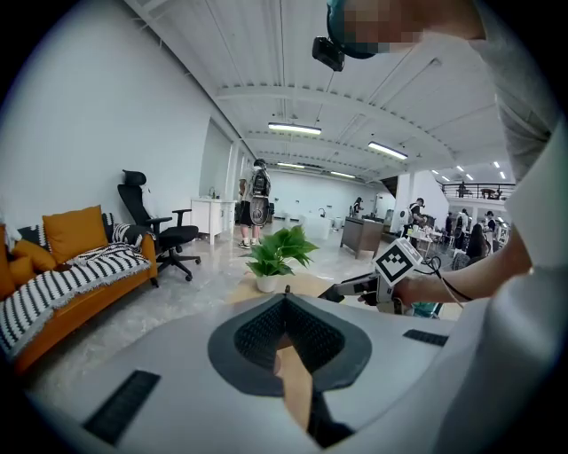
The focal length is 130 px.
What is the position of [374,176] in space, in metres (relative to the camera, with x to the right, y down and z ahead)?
(3.704, -2.161, 4.591)

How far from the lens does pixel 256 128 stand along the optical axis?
324.8cm

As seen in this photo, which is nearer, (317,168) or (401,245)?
(401,245)

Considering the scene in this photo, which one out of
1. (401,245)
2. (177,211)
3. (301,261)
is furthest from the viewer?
(177,211)

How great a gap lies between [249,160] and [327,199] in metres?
3.437

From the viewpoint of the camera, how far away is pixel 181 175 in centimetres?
171.9

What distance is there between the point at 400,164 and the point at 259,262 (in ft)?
18.369

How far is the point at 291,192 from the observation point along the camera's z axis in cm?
512.5

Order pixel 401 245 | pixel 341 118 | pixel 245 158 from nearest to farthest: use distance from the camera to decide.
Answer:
pixel 401 245
pixel 341 118
pixel 245 158

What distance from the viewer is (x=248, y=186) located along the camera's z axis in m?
2.052

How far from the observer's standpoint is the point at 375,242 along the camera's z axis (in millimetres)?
2265

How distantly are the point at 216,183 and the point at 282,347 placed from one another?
3535 millimetres

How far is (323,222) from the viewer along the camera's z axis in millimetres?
3762

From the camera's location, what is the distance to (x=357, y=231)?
242.4 centimetres

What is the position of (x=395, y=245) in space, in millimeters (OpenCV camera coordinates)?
(213, 30, 208)

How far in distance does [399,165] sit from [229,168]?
562.3cm

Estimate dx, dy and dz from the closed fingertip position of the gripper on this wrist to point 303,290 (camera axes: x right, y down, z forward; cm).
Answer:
(9.0, 23.6, 48.7)

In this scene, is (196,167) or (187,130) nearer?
(187,130)

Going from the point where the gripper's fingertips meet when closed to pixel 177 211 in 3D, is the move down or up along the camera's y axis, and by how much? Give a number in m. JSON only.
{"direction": "up", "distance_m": 0.266}

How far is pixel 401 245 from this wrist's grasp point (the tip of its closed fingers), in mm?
232

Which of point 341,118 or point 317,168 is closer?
point 341,118

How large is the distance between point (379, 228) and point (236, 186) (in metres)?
4.236

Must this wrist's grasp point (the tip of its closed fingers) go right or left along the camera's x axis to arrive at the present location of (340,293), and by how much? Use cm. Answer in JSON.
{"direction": "right", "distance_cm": 13.6}

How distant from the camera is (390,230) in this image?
14.347ft

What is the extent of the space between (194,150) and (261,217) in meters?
1.690

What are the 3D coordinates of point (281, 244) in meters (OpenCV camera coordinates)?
(-0.002, 0.054, 0.479)

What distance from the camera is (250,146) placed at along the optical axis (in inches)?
172.21
